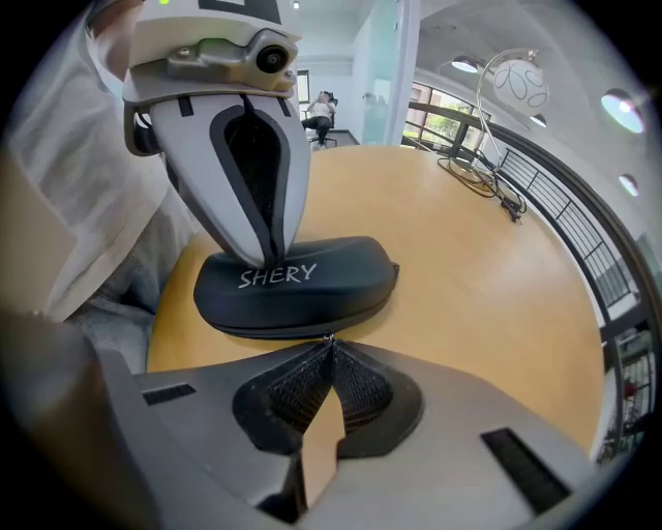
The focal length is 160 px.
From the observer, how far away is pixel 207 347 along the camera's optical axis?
4.54 inches

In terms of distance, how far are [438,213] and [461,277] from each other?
0.123m

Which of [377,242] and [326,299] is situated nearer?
[326,299]

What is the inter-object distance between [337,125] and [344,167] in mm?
3823

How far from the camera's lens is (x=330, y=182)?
273 millimetres

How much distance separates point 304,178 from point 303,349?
111 mm

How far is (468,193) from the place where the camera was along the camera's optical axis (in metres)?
0.282

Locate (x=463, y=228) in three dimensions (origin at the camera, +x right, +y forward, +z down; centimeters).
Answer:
(21.3, 20.8, -5.9)

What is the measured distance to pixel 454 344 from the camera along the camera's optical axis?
0.116 metres

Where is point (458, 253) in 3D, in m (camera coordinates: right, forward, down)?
(0.170, 0.178, -0.015)

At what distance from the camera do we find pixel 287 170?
3.26 inches

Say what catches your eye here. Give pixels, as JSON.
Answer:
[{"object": "black zipped glasses case", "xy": [300, 288]}]

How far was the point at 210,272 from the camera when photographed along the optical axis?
3.80 inches

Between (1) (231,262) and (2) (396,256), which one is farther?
(2) (396,256)

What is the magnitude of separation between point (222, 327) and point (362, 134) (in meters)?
2.820

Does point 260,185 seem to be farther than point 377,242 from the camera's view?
No

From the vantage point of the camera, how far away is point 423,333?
0.407 feet

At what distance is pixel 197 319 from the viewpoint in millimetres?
131
